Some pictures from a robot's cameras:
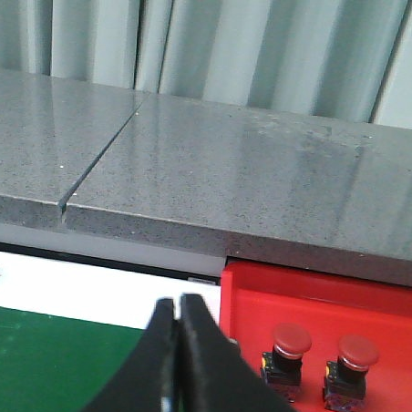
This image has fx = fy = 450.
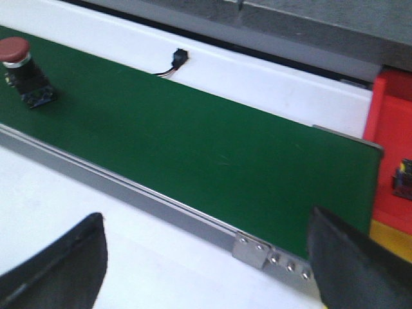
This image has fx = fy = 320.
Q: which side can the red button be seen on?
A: Left.
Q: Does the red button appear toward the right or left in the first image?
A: Right.
